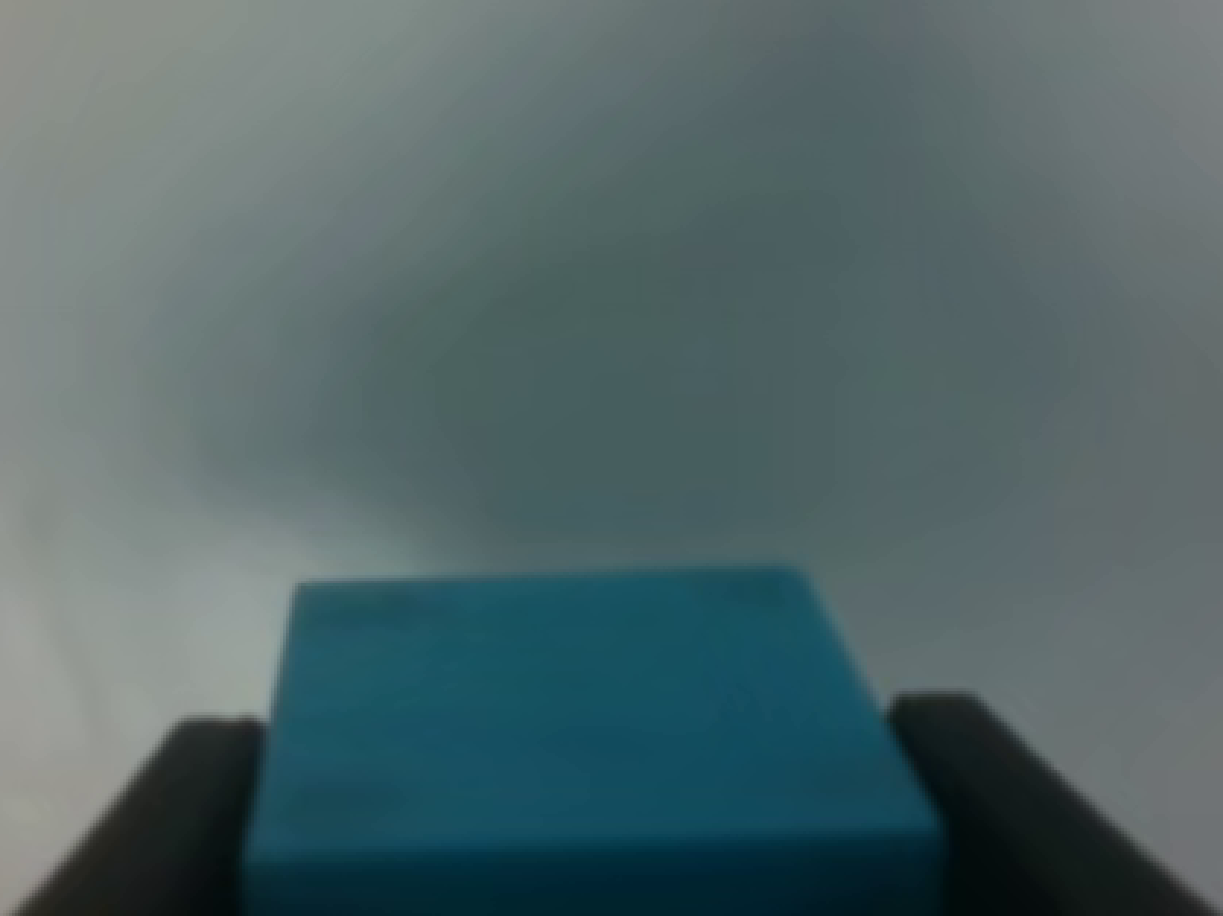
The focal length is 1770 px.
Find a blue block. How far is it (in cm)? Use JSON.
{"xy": [614, 809], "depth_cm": 10.5}
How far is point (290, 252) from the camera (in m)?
0.21
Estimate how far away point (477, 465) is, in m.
0.21
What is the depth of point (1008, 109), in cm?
20.3
